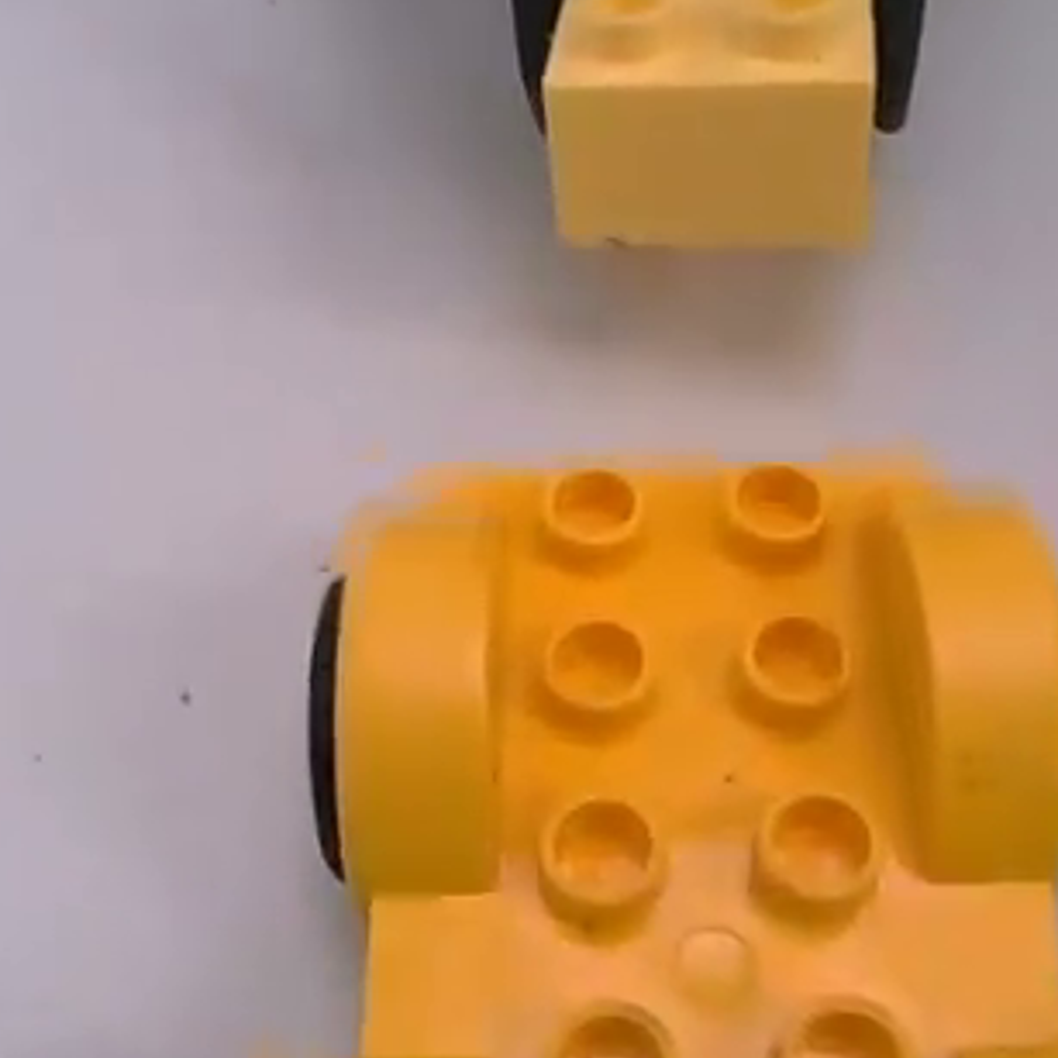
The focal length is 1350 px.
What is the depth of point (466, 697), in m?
0.098
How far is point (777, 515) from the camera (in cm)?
11.8
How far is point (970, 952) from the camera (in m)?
0.095
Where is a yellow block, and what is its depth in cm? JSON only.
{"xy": [708, 74], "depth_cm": 13.1}
